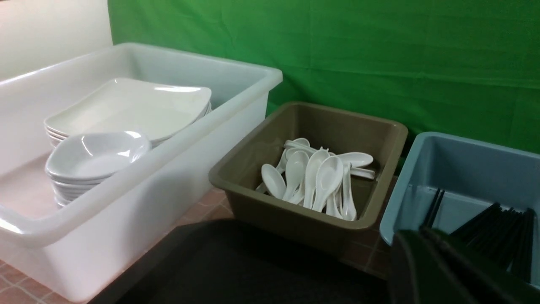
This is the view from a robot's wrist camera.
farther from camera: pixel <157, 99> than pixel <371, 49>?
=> yes
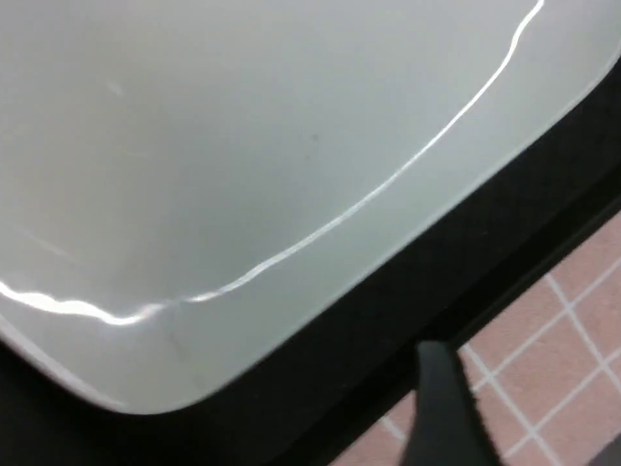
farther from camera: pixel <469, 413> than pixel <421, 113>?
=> no
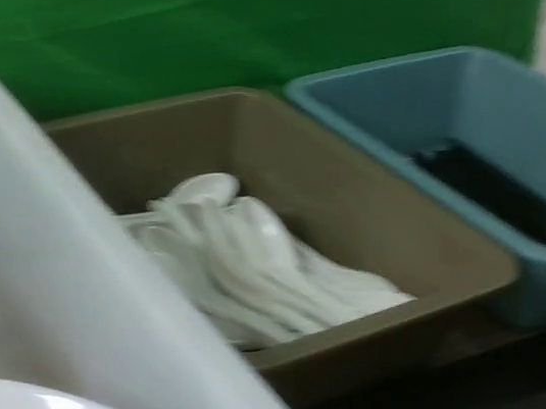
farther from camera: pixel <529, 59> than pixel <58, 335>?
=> yes
